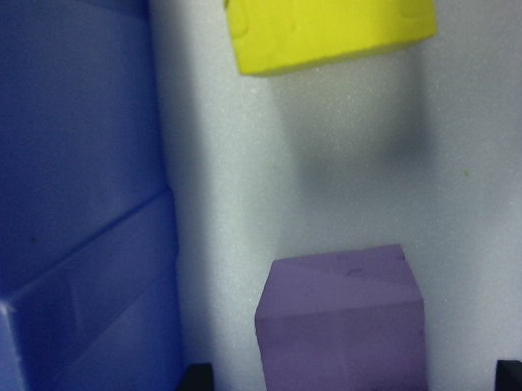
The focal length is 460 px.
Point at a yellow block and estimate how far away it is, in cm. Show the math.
Location: (328, 14)
Opposite edges: (227, 22), (436, 22)
Size in the image = 436 - 227 = 209 px
True size ≈ 5.9 cm
Distance = focal length * true size / size in the image = 460 * 5.9 / 209 = 13.0 cm
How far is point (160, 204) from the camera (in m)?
0.19
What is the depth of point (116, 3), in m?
0.16
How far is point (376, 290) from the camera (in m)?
0.17
